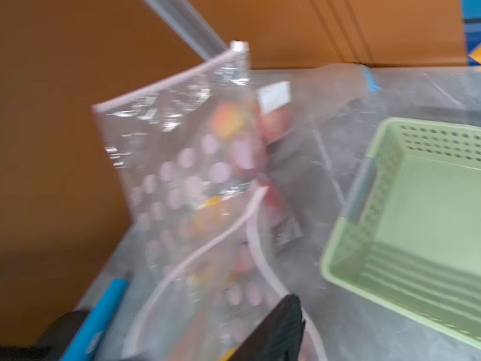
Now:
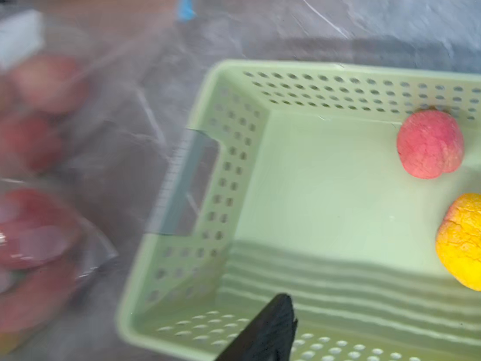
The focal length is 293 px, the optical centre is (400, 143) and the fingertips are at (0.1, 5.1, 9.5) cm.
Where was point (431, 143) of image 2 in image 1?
out of view
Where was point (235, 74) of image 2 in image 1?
[395, 126]
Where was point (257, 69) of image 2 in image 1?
[410, 124]
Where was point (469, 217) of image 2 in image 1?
out of view
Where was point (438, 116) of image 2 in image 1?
out of view
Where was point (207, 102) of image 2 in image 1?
[379, 142]
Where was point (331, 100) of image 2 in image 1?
[454, 151]
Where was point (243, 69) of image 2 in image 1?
[401, 123]
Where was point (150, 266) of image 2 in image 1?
[340, 237]
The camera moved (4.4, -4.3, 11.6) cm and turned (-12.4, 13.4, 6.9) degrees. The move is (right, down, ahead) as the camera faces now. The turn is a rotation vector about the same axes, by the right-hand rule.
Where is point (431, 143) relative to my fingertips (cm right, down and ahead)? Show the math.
Same point in image 1: out of view, so can't triangulate
Depth by eye: about 24.4 cm
Right of the camera = (x - centre x) * depth / focal length = (431 - 400) * 24.4 / 293 = 2.6 cm
Down from the camera = (y - centre y) * depth / focal length = (143 - 143) * 24.4 / 293 = 0.0 cm
From the fingertips = (right, down, depth) - fingertips = (2.6, 0.0, 24.4) - (0.1, 5.1, 9.5) = (2.5, -5.1, 14.9) cm
Would the fingertips close on that exact spot? no
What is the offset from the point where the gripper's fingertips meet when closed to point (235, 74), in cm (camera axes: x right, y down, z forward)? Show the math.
Same point in image 1: (395, 126)
Lens distortion: small
Without the rotation = (395, 126) rotated by (12.4, -13.4, -6.9) degrees = (317, 64)
Disparity in x = 317 - 235 = 82 px
Pixels from centre = 317 - 400 = -83 px
Depth = (focal length * move right - pixels from centre * move ahead) / disparity = (293 * 4.4 - (-83) * 11.6) / 82 = (1289.2 - (-962.8)) / 82 = 2252 / 82 = 27.5 cm
Right of the camera: about -15.5 cm
Down from the camera: about -6.0 cm
From the fingertips = (right, down, depth) - fingertips = (-15.5, -6.0, 27.5) - (0.1, 5.1, 9.5) = (-15.6, -11.1, 18.0) cm
Would the fingertips close on that exact spot? no
